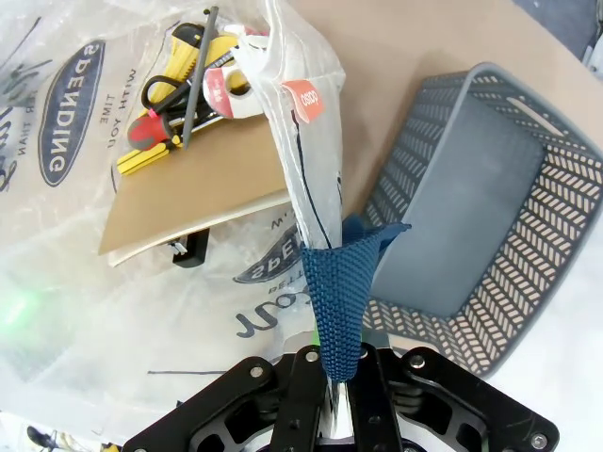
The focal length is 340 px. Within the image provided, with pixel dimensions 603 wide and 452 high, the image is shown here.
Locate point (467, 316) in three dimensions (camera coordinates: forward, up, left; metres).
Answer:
(0.429, -0.117, -0.232)

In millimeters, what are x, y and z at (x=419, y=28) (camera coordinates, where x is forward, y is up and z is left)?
(319, 231, -132)

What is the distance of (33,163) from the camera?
0.36m

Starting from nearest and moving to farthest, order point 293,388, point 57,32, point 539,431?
point 539,431
point 293,388
point 57,32

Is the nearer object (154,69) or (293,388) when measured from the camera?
(293,388)

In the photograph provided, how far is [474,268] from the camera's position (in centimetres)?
42.5

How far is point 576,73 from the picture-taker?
0.33 m

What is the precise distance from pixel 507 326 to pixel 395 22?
38.0cm

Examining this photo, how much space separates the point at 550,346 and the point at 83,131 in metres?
0.79

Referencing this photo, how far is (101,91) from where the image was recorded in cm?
33.1

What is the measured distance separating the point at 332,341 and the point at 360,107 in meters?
0.32

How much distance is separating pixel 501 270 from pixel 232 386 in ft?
1.37

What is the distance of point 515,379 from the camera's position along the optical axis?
485mm

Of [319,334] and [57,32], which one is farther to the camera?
[57,32]

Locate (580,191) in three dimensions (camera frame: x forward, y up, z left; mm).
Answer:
(289, 47, -313)

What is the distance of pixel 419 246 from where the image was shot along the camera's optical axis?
0.41 m

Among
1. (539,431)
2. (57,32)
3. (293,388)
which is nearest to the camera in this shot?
(539,431)

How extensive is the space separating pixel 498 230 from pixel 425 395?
38.9 centimetres

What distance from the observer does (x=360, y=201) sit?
15.92 inches

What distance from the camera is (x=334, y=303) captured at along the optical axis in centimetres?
9.8

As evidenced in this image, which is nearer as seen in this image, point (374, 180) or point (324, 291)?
point (324, 291)

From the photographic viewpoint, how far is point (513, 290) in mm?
363

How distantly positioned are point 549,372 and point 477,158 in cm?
42.3
